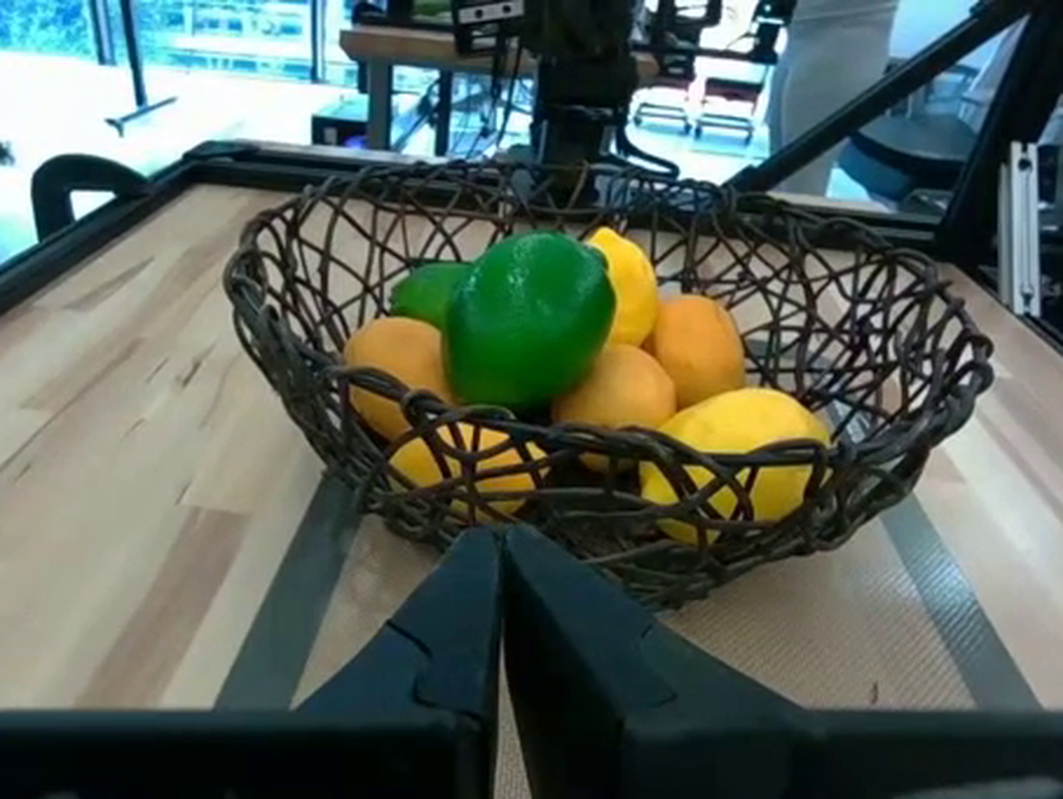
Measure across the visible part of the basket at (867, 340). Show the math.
Physical size ≈ 25.8 cm
Edge pixels: (228, 269), (926, 460)
Apparent size = sqrt((926 - 228)^2 + (460 - 269)^2) = 724 px
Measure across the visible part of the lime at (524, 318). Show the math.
Physical size ≈ 6.8 cm
Edge pixels: (451, 308), (609, 331)
Apparent size = sqrt((609 - 451)^2 + (331 - 308)^2) = 160 px
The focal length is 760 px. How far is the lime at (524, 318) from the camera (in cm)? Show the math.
Depth = focal length * physical size / apparent size = 760 * 6.8 / 160 = 32.3 cm
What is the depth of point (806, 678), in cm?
28.7
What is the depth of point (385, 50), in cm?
190.9
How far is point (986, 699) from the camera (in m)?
0.283
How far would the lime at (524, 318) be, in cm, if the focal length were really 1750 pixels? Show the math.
Depth = focal length * physical size / apparent size = 1750 * 6.8 / 160 = 74.4 cm
